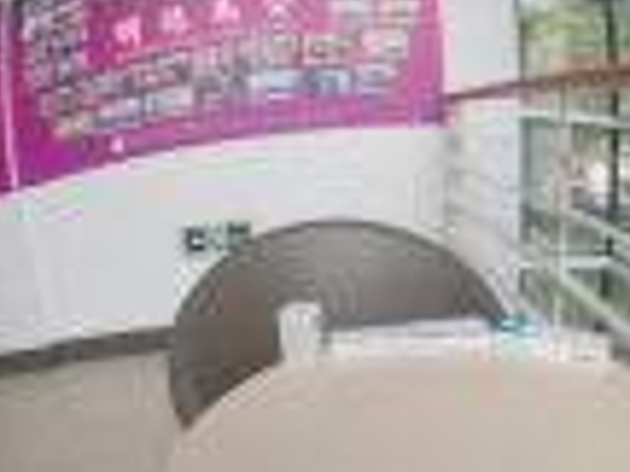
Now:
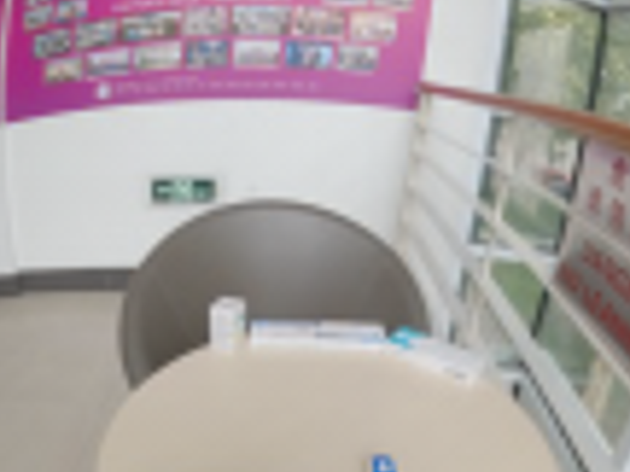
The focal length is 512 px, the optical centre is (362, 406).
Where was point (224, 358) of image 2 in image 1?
[303, 372]
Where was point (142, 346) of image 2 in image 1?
[195, 385]
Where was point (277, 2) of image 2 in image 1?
[284, 32]
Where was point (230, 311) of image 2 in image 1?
[303, 317]
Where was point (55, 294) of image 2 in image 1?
[95, 362]
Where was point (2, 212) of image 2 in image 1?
[29, 282]
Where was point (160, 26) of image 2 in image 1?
[167, 71]
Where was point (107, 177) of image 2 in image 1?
[135, 234]
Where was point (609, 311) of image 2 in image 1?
out of view
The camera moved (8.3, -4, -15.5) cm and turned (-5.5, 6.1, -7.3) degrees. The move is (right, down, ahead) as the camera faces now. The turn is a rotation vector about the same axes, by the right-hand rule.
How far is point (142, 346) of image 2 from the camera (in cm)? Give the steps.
Same point in image 1: (195, 385)
Lens distortion: too large to triangulate
Depth by eye ≈ 114.8 cm
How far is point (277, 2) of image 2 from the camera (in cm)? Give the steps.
Same point in image 1: (284, 32)
Lens distortion: too large to triangulate
Depth by eye ≈ 176.6 cm
